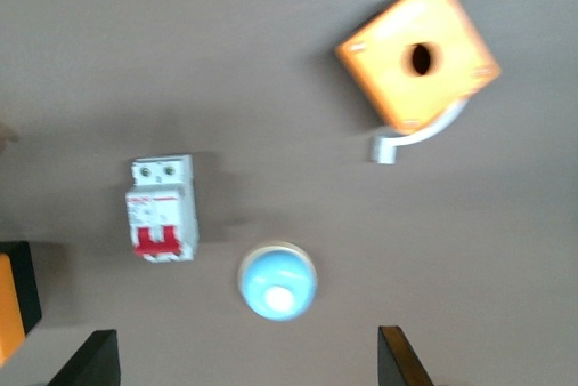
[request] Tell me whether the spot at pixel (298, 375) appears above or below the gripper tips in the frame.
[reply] below
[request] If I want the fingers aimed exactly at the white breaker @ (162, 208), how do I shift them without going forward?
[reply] left by 2.7 inches, up by 0.8 inches
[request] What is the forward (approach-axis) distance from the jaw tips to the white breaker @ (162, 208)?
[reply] 5.7 inches
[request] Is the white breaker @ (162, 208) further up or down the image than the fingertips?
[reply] up
